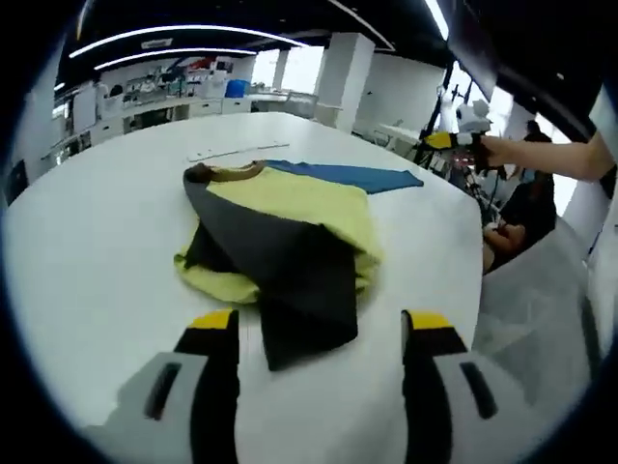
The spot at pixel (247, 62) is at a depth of 511.5 centimeters.
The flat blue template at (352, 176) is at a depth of 44.8 centimeters.
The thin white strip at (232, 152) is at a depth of 44.3 centimeters.
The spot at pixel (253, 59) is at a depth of 505.4 centimeters.
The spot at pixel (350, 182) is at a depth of 41.2 centimeters.
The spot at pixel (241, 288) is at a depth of 15.7 centimeters.
